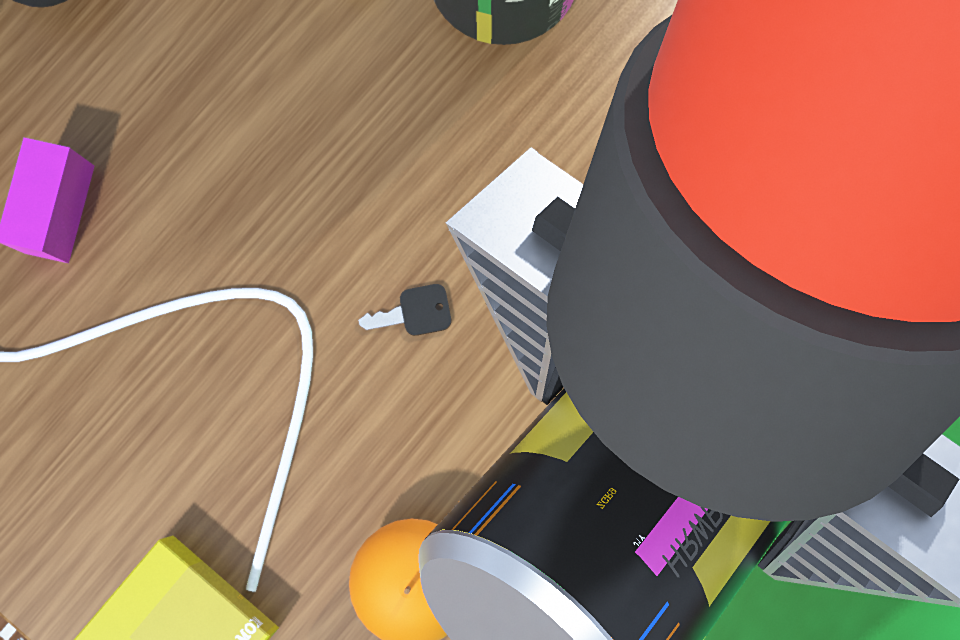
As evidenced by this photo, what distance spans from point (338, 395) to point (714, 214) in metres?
0.448

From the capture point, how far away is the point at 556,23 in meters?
0.625

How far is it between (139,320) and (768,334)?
48.4 cm

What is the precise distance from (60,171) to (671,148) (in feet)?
1.539

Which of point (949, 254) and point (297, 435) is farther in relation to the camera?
point (297, 435)

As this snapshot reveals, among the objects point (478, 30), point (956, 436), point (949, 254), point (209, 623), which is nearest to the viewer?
point (949, 254)

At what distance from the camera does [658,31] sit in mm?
210

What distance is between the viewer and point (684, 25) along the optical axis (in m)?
0.177

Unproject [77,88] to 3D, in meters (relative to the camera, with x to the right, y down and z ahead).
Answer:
(-0.216, -0.124, 0.629)

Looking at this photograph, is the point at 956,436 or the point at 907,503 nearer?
the point at 907,503

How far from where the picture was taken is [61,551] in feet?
1.976

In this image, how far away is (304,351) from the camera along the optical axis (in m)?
0.608

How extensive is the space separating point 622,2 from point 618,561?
442 mm

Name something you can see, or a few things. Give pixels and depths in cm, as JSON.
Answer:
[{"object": "key", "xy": [415, 312], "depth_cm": 61.1}]

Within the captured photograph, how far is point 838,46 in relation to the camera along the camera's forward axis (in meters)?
0.146

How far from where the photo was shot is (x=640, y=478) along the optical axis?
266mm

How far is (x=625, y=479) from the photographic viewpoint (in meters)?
0.266

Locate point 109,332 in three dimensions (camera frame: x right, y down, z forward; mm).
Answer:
(-193, 7, 613)
